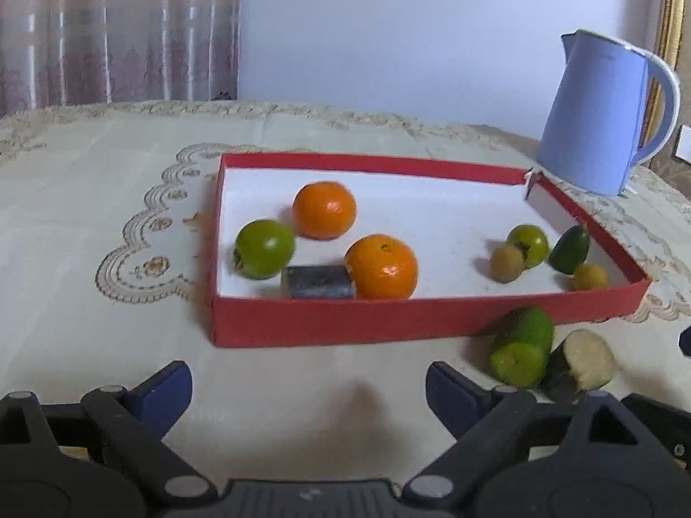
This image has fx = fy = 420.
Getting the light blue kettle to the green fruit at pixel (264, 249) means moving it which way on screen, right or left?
left
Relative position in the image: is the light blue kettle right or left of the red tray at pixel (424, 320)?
right
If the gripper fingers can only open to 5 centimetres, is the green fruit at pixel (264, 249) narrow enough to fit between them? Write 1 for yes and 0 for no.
1
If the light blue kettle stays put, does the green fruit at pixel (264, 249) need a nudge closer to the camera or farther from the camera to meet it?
farther
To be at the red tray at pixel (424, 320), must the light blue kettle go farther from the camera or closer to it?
closer
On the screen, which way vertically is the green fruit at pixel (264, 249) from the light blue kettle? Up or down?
down
